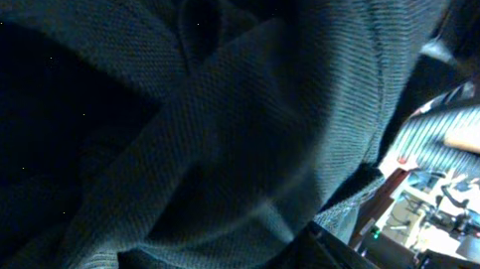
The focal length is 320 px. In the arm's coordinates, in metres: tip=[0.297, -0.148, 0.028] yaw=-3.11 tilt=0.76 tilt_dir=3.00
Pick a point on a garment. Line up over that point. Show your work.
Garment: pixel (159, 83)
Spot straight below the gripper: (202, 238)
Gap right in the image: about 0.000 m
Gap up in the image: about 0.045 m
Image right, in the arm's axes = (cos(yaw), sin(yaw)) = (cos(-3.11), sin(-3.11)) = (-1.000, -0.032)
Image up, in the arm's axes = (-sin(yaw), cos(yaw)) = (0.032, -1.000)
Move = gap right * image right + gap up * image up = 0.000 * (-1.000, -0.032) + 0.045 * (0.032, -1.000) = (0.001, -0.045) m
New position = tip + move = (0.297, -0.148) + (0.001, -0.045) = (0.298, -0.193) m
Length of the move = sqrt(0.001^2 + (-0.045)^2) = 0.045 m
Already lined up (within 0.02 m)? 0.045 >= 0.02, so no
